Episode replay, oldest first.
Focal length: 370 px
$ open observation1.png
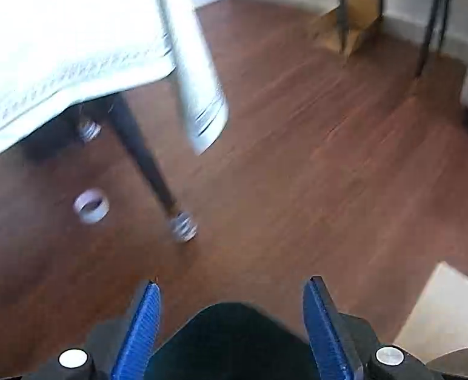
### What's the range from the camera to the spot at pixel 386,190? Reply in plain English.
Depth: 87.8 cm.

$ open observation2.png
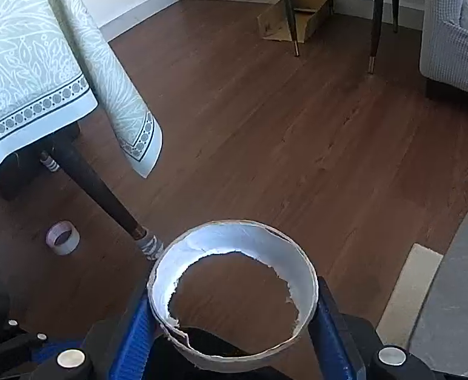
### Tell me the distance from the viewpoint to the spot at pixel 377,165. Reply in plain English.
Estimated at 89.2 cm.

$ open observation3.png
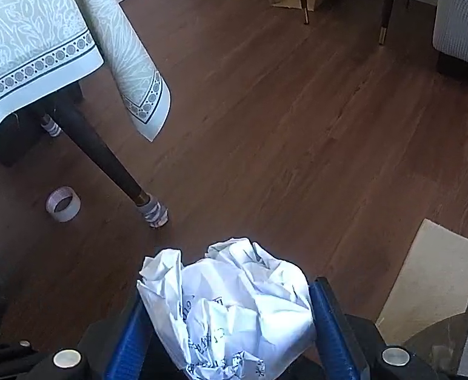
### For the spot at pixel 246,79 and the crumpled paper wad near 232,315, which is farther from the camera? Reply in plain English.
The spot at pixel 246,79 lies farther out.

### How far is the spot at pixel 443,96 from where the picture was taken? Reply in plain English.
Roughly 92.5 cm from the viewpoint.

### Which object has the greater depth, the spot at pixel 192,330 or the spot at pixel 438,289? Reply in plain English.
That's the spot at pixel 438,289.

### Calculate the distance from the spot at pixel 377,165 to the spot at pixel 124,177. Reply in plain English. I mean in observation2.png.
roughly 68.5 cm

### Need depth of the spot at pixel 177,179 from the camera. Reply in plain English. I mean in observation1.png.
Roughly 96.4 cm from the viewpoint.

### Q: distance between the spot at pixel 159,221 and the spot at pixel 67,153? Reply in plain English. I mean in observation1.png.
45.6 cm or so.

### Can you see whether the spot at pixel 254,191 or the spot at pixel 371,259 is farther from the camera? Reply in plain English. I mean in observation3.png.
Farther: the spot at pixel 254,191

